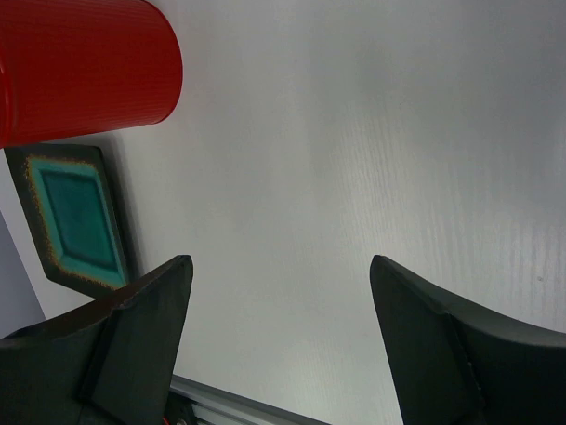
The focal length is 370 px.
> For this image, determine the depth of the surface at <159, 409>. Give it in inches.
Somewhere near 4.3 inches.
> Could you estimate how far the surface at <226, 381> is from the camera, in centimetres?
Its depth is about 42.1 centimetres.
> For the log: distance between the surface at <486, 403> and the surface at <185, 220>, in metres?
Somewhere around 0.332 metres.
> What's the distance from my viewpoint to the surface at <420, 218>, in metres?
The camera is 0.242 metres from the surface at <420, 218>.
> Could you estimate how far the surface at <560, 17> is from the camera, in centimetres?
Roughly 17.5 centimetres.
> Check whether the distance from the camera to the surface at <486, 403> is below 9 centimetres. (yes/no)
yes
